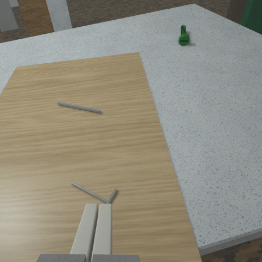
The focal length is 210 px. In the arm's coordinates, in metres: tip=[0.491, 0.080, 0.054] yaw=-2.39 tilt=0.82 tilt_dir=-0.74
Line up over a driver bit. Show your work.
Driver bit: pixel (79, 107)
Spot straight below the gripper: (108, 247)
Offset right in the picture ≈ -0.049 m
Offset up in the picture ≈ 0.202 m
Picture right, in the arm's axes = (cos(yaw), sin(yaw)) = (cos(-2.39), sin(-2.39)) = (-0.731, -0.683)
Picture up, in the arm's axes = (-sin(yaw), cos(yaw)) = (0.683, -0.731)
Move = offset right × picture right + offset up × picture up = -0.049 × (-0.731, -0.683) + 0.202 × (0.683, -0.731) = (0.174, -0.114) m
New position = tip + move = (0.491, 0.080) + (0.174, -0.114) = (0.665, -0.034) m
Distance to move = √(0.174² + (-0.114)²) = 0.208 m
Already lined up (within 0.02 m)? 0.208 ≥ 0.02, so no
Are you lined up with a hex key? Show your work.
Hex key: pixel (95, 195)
Spot straight below the gripper: (108, 247)
Offset right in the picture ≈ -0.015 m
Offset up in the picture ≈ 0.050 m
Picture right, in the arm's axes = (cos(yaw), sin(yaw)) = (cos(-2.39), sin(-2.39)) = (-0.731, -0.683)
Picture up, in the arm's axes = (-sin(yaw), cos(yaw)) = (0.683, -0.731)
Move = offset right × picture right + offset up × picture up = -0.015 × (-0.731, -0.683) + 0.050 × (0.683, -0.731) = (0.045, -0.026) m
New position = tip + move = (0.491, 0.080) + (0.045, -0.026) = (0.536, 0.054) m
Distance to move = √(0.045² + (-0.026)²) = 0.052 m
Lined up (within 0.02 m)? 0.052 ≥ 0.02, so no
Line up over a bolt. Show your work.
Bolt: pixel (184, 37)
Spot straight below the gripper: (108, 247)
Offset right in the picture ≈ 0.157 m
Offset up in the picture ≈ 0.395 m
Picture right, in the arm's axes = (cos(yaw), sin(yaw)) = (cos(-2.39), sin(-2.39)) = (-0.731, -0.683)
Picture up, in the arm's axes = (-sin(yaw), cos(yaw)) = (0.683, -0.731)
Move = offset right × picture right + offset up × picture up = 0.157 × (-0.731, -0.683) + 0.395 × (0.683, -0.731) = (0.155, -0.396) m
New position = tip + move = (0.491, 0.080) + (0.155, -0.396) = (0.646, -0.316) m
Distance to move = √(0.155² + (-0.396)²) = 0.425 m
Already lined up (within 0.02 m)? 0.425 ≥ 0.02, so no
